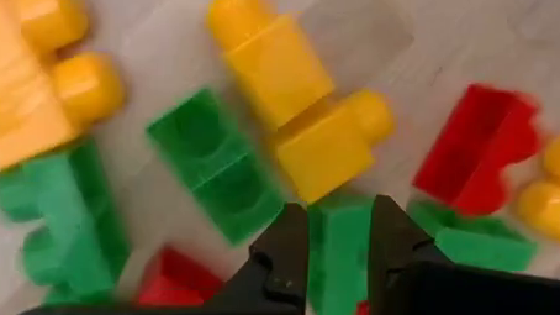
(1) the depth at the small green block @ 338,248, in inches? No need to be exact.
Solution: Approximately 7 inches
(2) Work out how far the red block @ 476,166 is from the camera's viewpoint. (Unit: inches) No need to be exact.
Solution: Approximately 8 inches
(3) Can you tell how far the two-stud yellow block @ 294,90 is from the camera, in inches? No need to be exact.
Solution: Approximately 7 inches
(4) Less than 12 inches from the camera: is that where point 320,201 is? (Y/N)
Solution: Y
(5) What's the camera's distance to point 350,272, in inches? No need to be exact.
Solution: Approximately 8 inches
